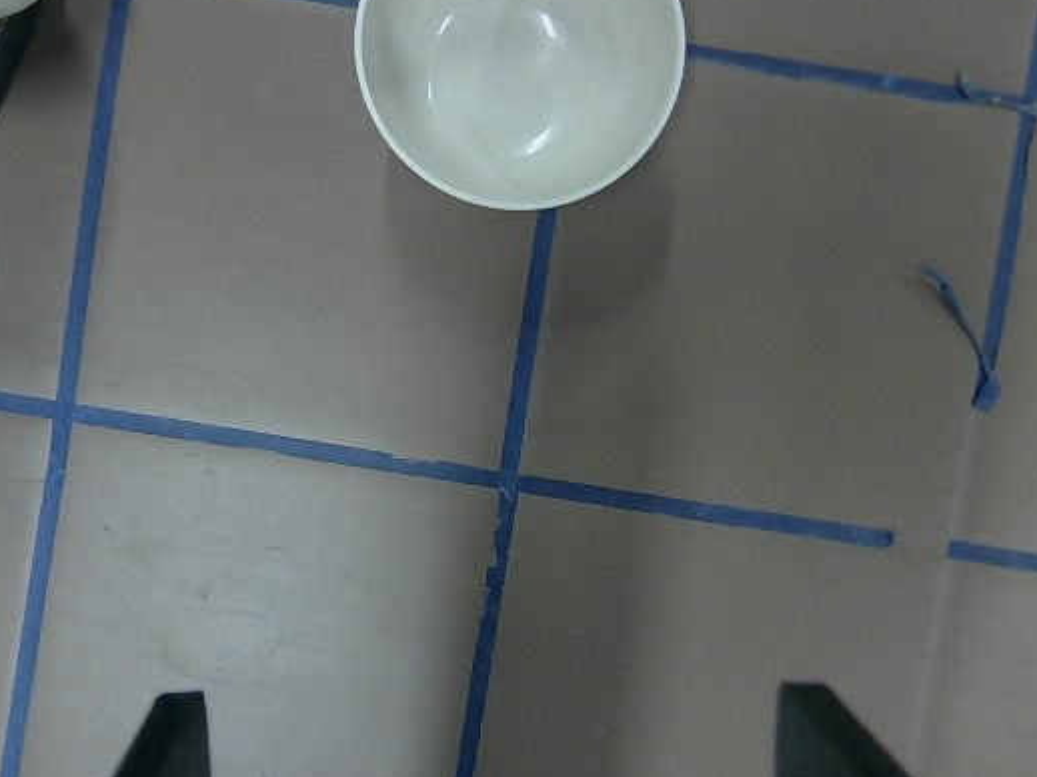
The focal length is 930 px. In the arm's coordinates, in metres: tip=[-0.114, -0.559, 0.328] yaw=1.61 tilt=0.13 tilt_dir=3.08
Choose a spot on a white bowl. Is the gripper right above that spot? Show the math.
White bowl: at (521, 21)
Going straight down, the gripper lands at: (434, 494)
Gap right in the image ≈ 0.049 m
Gap up in the image ≈ 0.246 m
Image right, in the arm's axes = (cos(yaw), sin(yaw)) = (cos(1.61), sin(1.61)) = (-0.039, 0.999)
Image up, in the arm's axes = (-sin(yaw), cos(yaw)) = (-0.999, -0.039)
Move = gap right * image right + gap up * image up = 0.049 * (-0.039, 0.999) + 0.246 * (-0.999, -0.039) = (-0.248, 0.039) m
Goal = tip + move = (-0.114, -0.559) + (-0.248, 0.039) = (-0.362, -0.520) m
Length of the move = sqrt((-0.248)^2 + 0.039^2) = 0.251 m
Lined up (within 0.02 m)? 0.251 >= 0.02, so no
